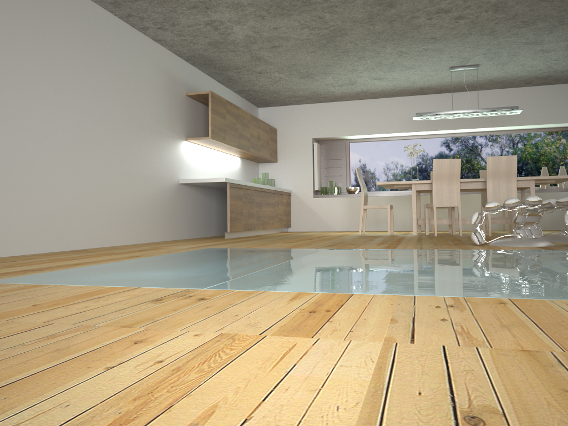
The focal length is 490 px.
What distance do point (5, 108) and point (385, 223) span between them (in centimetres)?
664

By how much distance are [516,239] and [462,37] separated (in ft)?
9.54

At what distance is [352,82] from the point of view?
8.00 m

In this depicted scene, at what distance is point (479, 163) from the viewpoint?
8976mm

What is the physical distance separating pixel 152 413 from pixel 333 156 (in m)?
9.11

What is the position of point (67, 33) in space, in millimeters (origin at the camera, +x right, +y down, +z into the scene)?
(-1997, -1518, 4532)

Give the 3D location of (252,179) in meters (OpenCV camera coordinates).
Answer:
(-0.60, -0.35, 9.28)

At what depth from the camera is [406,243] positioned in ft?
16.2

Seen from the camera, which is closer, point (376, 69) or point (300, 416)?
point (300, 416)

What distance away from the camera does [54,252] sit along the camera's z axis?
423cm

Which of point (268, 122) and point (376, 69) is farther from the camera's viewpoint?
point (268, 122)

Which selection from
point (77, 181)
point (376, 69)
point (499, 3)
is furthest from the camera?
point (376, 69)

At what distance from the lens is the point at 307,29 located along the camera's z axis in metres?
5.70

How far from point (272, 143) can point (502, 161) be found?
4306mm

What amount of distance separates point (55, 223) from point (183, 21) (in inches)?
102

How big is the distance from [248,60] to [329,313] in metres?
5.85

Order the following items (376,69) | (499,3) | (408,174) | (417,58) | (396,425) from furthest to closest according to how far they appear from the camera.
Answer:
(408,174), (376,69), (417,58), (499,3), (396,425)

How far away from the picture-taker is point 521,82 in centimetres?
811

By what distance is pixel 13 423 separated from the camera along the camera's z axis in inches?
26.4

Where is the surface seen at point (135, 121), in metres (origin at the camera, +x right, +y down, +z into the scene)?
(-1.68, -0.87, 5.57)

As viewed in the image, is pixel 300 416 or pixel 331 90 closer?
pixel 300 416

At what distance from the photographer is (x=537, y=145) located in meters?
8.72

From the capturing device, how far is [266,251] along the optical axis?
4.00 m
